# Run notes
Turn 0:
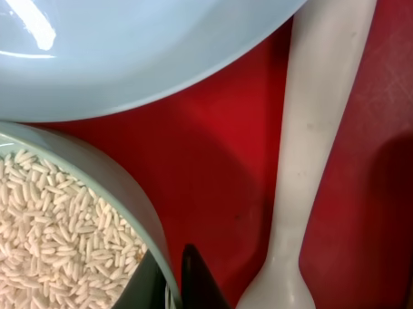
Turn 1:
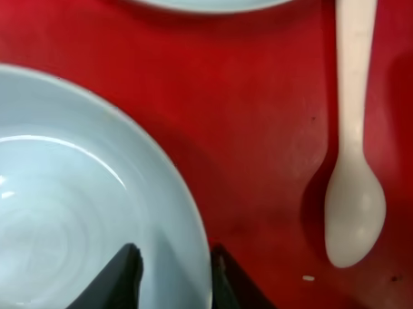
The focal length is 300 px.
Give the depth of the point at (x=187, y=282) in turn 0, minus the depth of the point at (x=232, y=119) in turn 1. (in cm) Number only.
-6.8
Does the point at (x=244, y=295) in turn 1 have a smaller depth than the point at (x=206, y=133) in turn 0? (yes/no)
yes
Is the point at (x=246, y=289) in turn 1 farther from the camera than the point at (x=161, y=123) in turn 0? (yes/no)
no
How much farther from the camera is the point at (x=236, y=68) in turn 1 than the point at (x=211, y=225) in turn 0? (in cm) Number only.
2.2
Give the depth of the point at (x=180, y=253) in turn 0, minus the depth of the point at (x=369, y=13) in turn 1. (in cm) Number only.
-3.2
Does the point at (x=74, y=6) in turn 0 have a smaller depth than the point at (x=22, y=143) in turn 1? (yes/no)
yes
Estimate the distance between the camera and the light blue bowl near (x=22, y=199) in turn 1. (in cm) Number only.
10.5
